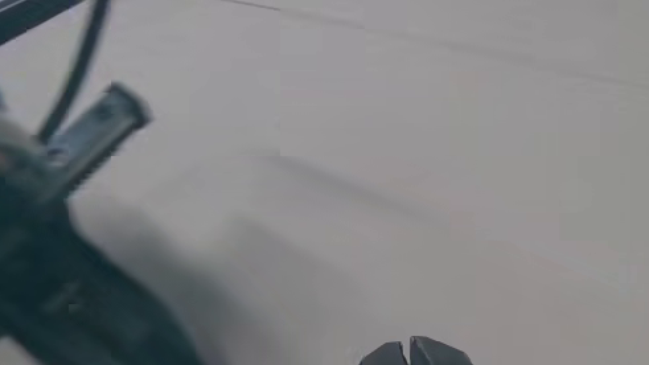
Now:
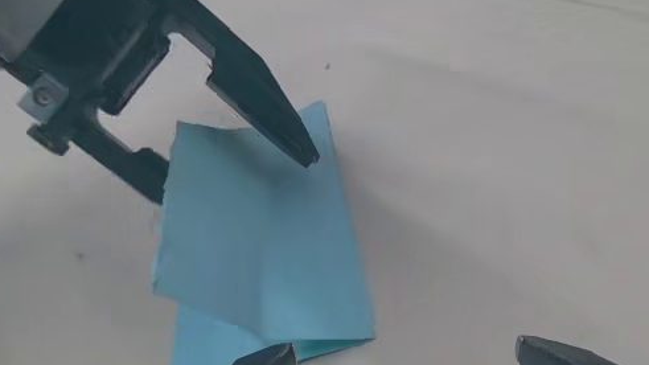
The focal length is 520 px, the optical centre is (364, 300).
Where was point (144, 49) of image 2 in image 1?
moved
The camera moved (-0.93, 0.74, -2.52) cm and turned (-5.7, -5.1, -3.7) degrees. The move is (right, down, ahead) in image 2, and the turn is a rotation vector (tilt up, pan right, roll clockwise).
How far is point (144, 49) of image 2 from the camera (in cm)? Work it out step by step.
Same point in image 1: it moved, so can't triangulate
Depth ~ 17.0 cm
